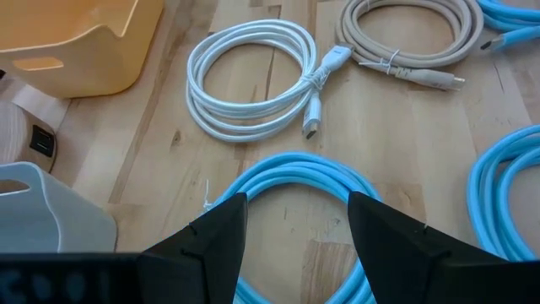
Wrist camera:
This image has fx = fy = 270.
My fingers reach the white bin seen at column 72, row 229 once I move 139 mm to the left, 49 mm down and 50 mm forward.
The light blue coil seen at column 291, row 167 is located 103 mm from the end effector's fingertips.
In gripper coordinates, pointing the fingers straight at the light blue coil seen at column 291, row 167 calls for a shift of 4 mm to the right and 26 mm down.
